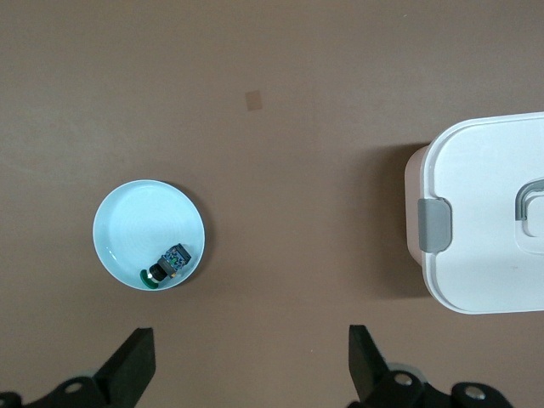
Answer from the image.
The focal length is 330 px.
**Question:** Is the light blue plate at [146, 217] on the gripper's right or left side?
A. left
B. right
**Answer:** A. left

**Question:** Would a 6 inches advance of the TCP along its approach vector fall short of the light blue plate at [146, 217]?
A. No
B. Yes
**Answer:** B. Yes

